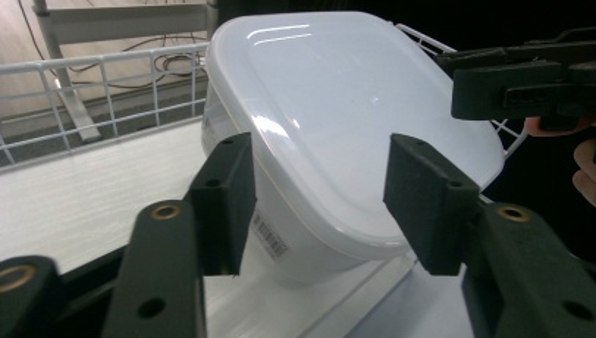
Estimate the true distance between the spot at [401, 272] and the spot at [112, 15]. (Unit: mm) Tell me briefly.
Measured point to point, the spot at [401, 272] and the spot at [112, 15] are 1490 mm apart.
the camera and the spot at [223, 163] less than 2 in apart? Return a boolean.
False
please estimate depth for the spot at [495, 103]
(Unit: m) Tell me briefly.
The z-distance from the camera to the spot at [495, 103] is 0.14 m.
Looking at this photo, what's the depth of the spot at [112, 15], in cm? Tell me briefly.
The spot at [112, 15] sits 131 cm from the camera.
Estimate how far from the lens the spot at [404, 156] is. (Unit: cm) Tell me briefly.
The range from the camera to the spot at [404, 156] is 10 cm.
